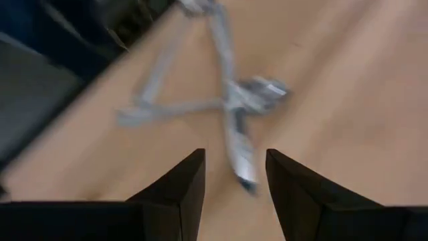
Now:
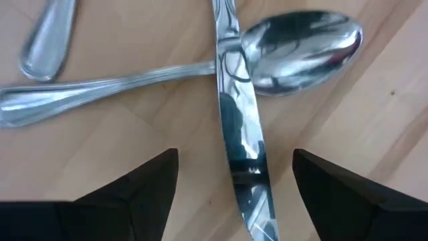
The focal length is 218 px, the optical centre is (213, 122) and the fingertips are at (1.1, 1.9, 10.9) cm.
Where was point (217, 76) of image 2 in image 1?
[223, 108]
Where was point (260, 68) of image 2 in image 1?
[244, 100]
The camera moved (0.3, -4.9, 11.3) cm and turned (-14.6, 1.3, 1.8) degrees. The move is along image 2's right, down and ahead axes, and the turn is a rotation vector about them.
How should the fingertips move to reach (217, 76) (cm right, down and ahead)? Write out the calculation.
Same point in image 1: (223, 108)
Lens distortion: small
Without the rotation = (223, 108) rotated by (14.6, -1.3, -1.8) degrees = (217, 50)
Parallax in y = 50 - 76 = -26 px
Pixels from centre = 50 - 122 = -72 px
Depth = (focal length × move down - pixels from centre × move ahead) / parallax = (218 × (-4.9) - (-72) × 11.3) / (-26) = (-1068.2 - (-813.6)) / (-26) = -254.6 / (-26) = 9.8 cm
Right of the camera = (x - centre x) × depth / focal length = (217 - 213) × 9.8 / 218 = 0.2 cm
Down from the camera = (y - centre y) × depth / focal length = (76 - 122) × 9.8 / 218 = -2.1 cm
From the fingertips = (right, down, depth) - fingertips = (0.2, -2.1, 9.8) - (1.1, 1.9, 10.9) = (-0.9, -4.0, -1.1) cm
Is that point where the fingertips would close? no
